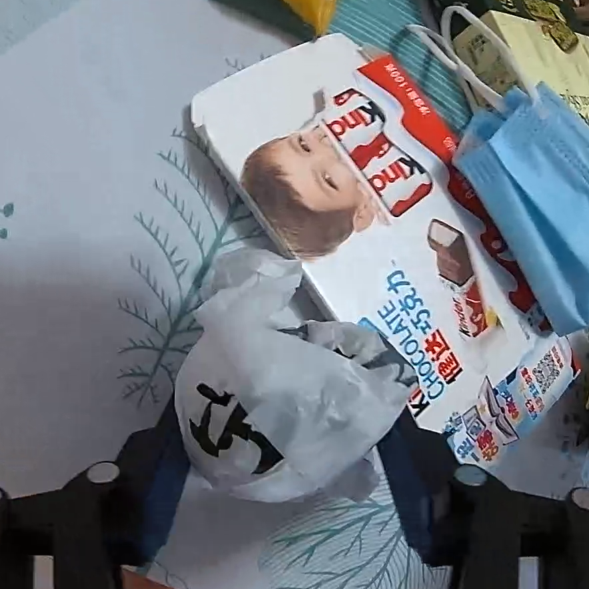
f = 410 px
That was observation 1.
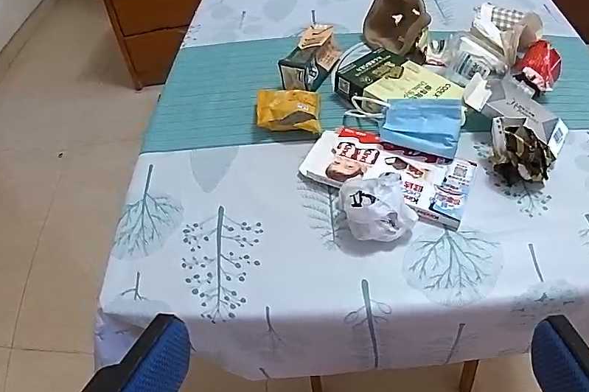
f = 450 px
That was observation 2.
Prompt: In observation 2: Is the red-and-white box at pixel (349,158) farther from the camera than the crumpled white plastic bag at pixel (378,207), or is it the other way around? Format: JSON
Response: {"value": "red-and-white box"}

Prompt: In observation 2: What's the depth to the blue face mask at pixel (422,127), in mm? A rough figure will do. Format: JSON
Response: {"value_mm": 478}

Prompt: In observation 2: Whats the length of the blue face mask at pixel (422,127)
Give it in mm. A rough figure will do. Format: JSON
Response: {"value_mm": 87}

